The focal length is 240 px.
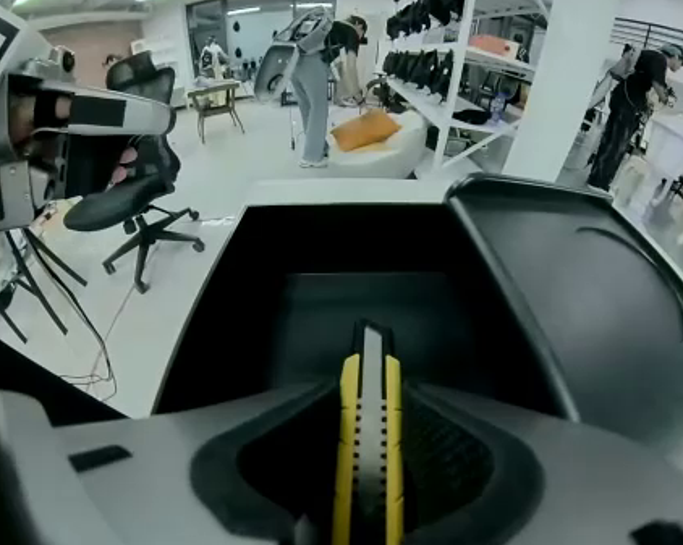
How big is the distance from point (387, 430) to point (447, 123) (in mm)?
1483

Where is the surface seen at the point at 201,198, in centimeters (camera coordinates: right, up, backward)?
(-111.9, 57.6, -178.3)

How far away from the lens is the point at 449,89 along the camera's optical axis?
1.011 m

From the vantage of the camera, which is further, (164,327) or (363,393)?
(164,327)

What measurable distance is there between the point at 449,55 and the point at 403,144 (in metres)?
0.709

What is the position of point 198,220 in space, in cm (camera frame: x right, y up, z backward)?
(-99.2, 34.7, -156.5)

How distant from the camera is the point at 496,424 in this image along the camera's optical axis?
0.058 m

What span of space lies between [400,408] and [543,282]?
0.262 feet

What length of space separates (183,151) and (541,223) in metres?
3.439

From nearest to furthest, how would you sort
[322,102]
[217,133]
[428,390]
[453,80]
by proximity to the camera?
[428,390] < [453,80] < [322,102] < [217,133]

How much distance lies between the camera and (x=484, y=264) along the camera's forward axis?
3.48 inches

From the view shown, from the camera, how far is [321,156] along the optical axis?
6.723ft

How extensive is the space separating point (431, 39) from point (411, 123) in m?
0.866

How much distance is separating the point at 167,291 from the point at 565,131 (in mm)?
2279

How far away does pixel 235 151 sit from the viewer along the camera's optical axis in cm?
244.7

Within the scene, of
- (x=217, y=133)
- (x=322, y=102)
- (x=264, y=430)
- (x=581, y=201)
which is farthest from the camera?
(x=217, y=133)

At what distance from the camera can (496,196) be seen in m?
0.113

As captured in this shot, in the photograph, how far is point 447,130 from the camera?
1.163m

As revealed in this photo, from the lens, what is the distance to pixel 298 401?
8.2 centimetres

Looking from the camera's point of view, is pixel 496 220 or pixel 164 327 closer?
pixel 496 220

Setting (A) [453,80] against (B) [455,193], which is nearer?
(B) [455,193]

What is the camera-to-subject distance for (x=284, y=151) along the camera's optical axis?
7.952ft

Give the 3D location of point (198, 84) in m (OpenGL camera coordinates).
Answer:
(-1.796, 2.225, -2.323)
